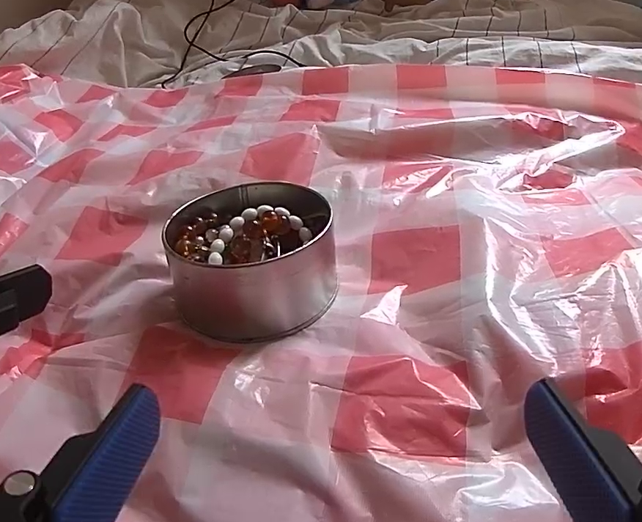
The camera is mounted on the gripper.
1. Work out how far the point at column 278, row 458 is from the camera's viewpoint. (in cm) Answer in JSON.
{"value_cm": 17.2}
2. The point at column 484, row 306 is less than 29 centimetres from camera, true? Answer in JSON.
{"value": true}
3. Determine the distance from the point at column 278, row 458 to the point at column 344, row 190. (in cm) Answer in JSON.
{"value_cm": 21.8}
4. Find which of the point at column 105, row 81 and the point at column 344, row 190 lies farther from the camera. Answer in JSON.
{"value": "point at column 105, row 81"}
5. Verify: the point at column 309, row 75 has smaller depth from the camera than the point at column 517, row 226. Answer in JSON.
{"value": false}
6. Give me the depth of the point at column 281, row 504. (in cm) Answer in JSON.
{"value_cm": 15.9}
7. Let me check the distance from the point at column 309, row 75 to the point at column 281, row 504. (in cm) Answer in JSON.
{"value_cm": 48.7}
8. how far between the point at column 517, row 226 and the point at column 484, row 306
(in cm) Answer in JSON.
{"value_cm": 9.3}
